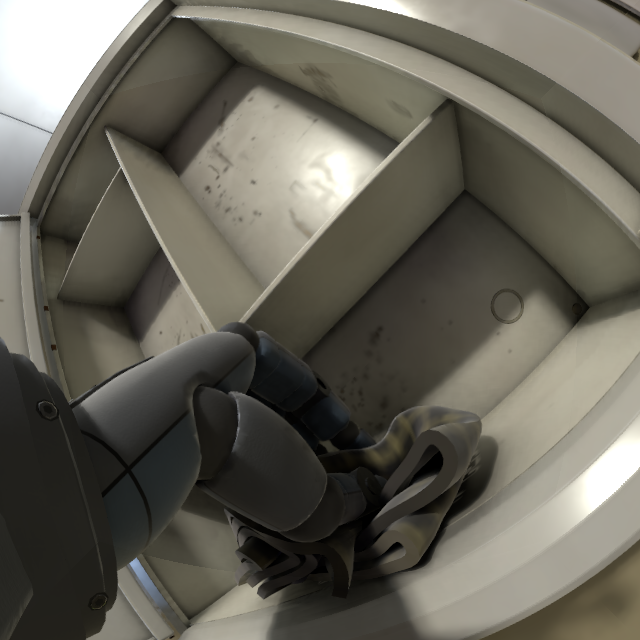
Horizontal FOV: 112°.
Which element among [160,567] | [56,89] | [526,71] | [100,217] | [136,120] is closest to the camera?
[526,71]

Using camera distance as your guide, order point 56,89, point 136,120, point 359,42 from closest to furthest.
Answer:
point 359,42 < point 136,120 < point 56,89

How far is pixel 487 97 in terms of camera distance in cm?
8.3

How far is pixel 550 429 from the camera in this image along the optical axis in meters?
0.08

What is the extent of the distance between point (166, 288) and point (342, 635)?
1.052 feet

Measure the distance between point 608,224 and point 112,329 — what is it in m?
0.41

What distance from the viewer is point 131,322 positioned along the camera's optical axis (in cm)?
33.7

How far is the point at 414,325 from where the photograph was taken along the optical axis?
7.95 inches

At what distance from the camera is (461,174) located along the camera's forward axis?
17.2cm

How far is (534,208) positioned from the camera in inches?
5.21

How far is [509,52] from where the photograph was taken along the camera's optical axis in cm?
6.4

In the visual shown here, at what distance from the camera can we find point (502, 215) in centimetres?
17.5

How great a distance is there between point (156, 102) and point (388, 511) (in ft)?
1.41

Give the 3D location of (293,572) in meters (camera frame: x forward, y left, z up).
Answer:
(0.096, 0.010, -0.094)

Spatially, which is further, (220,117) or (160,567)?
(220,117)

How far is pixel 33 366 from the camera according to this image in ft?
0.13

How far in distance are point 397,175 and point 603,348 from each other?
0.11m

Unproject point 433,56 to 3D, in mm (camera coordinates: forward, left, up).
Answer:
(92, -44, 102)

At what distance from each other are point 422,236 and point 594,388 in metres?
0.15

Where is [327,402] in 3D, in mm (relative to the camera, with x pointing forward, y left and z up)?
(135, -3, -35)

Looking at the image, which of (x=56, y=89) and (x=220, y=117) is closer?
(x=220, y=117)

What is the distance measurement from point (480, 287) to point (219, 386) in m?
0.17

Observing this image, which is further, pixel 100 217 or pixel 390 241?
pixel 100 217
